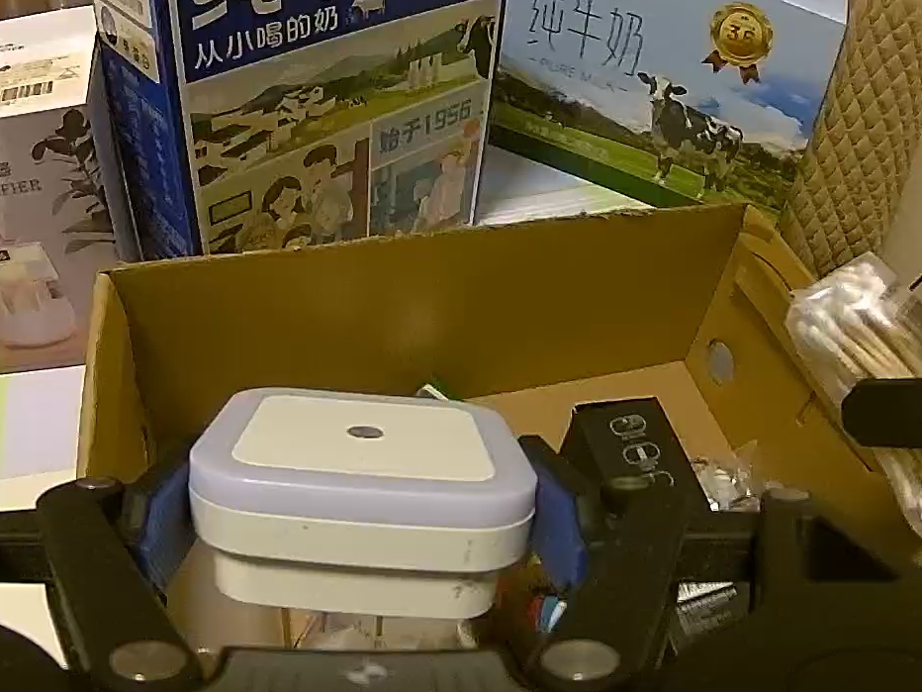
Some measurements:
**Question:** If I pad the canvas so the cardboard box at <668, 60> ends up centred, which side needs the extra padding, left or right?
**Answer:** right

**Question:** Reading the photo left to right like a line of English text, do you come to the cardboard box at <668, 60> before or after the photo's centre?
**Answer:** after

